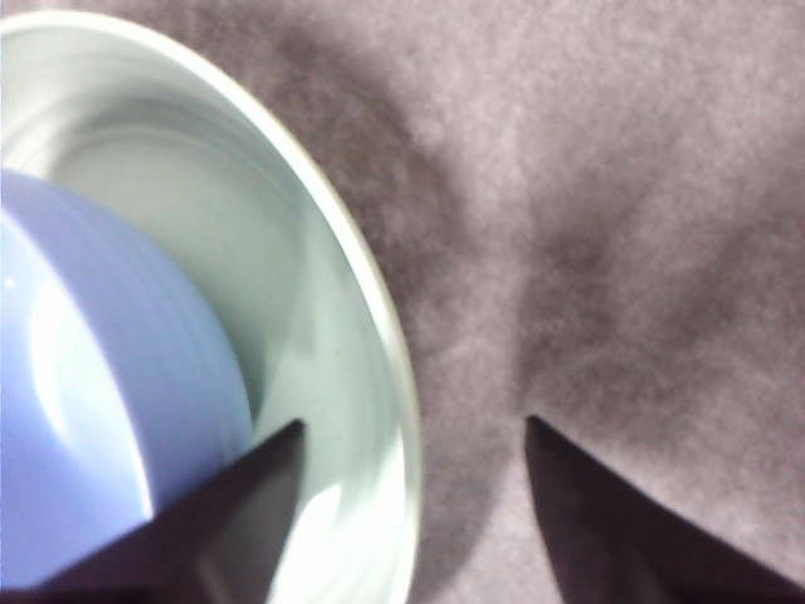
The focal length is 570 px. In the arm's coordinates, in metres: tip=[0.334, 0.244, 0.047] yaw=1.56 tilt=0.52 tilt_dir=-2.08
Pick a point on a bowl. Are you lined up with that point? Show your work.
Bowl: pixel (127, 405)
Going straight down, the gripper lands at: (417, 435)
Error right in the picture ≈ -0.029 m
Error up in the picture ≈ 0.017 m
Picture right, in the arm's axes = (cos(yaw), sin(yaw)) = (cos(1.56), sin(1.56)) = (0.011, 1.000)
Picture up, in the arm's axes = (-sin(yaw), cos(yaw)) = (-1.000, 0.011)
Move = error right * picture right + error up * picture up = -0.029 * (0.011, 1.000) + 0.017 * (-1.000, 0.011) = (-0.017, -0.029) m
Target = tip + move = (0.334, 0.244) + (-0.017, -0.029) = (0.317, 0.215) m
Length of the move = sqrt((-0.017)^2 + (-0.029)^2) = 0.034 m
Lined up (within 0.02 m)? 0.034 >= 0.02, so no
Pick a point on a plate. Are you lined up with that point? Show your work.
Plate: pixel (118, 116)
Going straight down, the gripper lands at: (417, 435)
Error right in the picture ≈ -0.091 m
Error up in the picture ≈ 0.073 m
Picture right, in the arm's axes = (cos(yaw), sin(yaw)) = (cos(1.56), sin(1.56)) = (0.011, 1.000)
Picture up, in the arm's axes = (-sin(yaw), cos(yaw)) = (-1.000, 0.011)
Move = error right * picture right + error up * picture up = -0.091 * (0.011, 1.000) + 0.073 * (-1.000, 0.011) = (-0.074, -0.090) m
Target = tip + move = (0.334, 0.244) + (-0.074, -0.090) = (0.260, 0.154) m
Length of the move = sqrt((-0.074)^2 + (-0.090)^2) = 0.117 m
Lined up (within 0.02 m)? 0.117 >= 0.02, so no
